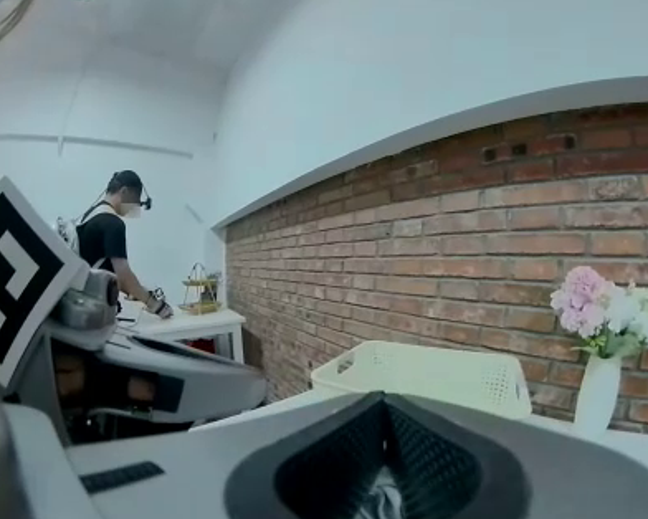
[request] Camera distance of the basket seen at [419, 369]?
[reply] It's roughly 0.517 m from the lens.
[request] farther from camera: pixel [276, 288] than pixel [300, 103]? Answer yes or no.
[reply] Yes
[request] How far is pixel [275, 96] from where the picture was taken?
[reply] 1.235 m.
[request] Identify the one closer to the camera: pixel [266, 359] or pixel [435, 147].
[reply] I'd say pixel [435, 147].
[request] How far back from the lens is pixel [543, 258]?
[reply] About 0.404 m from the camera.
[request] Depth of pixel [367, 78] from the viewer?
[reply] Looks like 0.674 m.
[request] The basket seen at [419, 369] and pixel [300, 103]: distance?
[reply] That's roughly 1.096 m.
